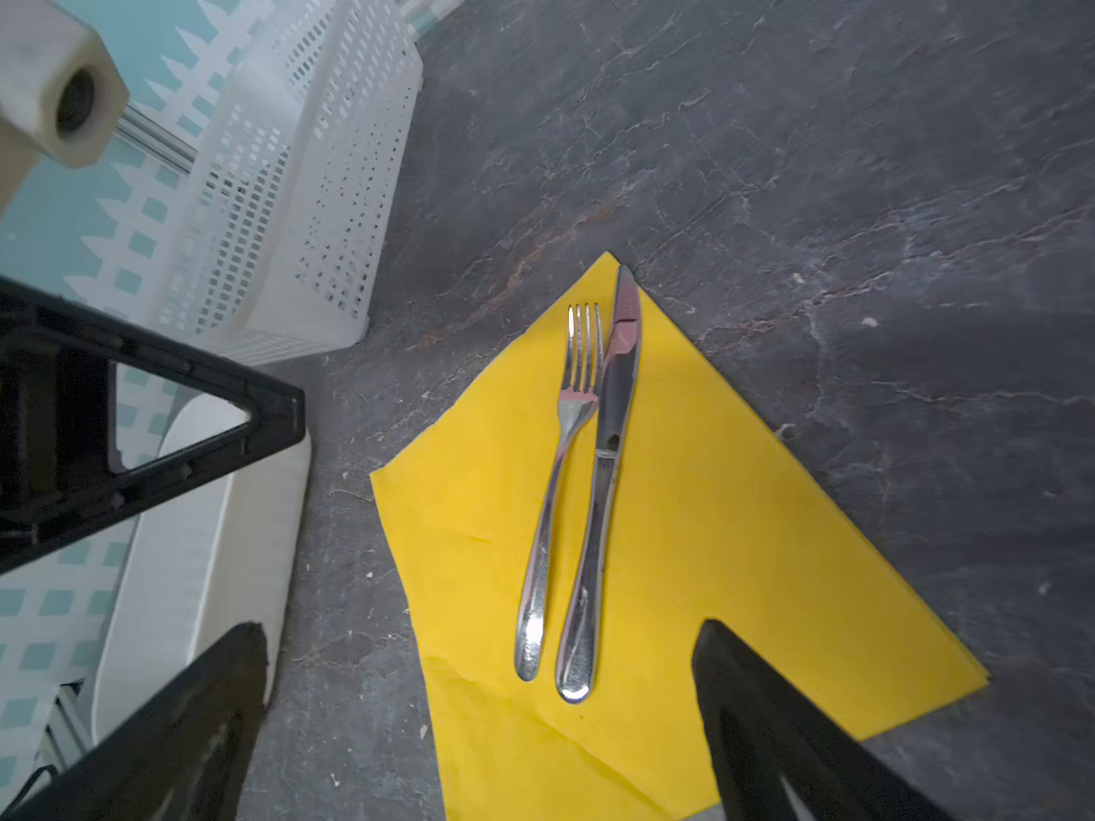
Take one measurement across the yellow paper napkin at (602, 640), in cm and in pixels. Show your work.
Actual size ≈ 20.4 cm
Edge pixels: (442, 785), (799, 464)
Apparent size = √((799 - 442)² + (785 - 464)²) = 480 px
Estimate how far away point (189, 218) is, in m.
0.472
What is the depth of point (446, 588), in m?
0.250
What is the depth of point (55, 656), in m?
0.599
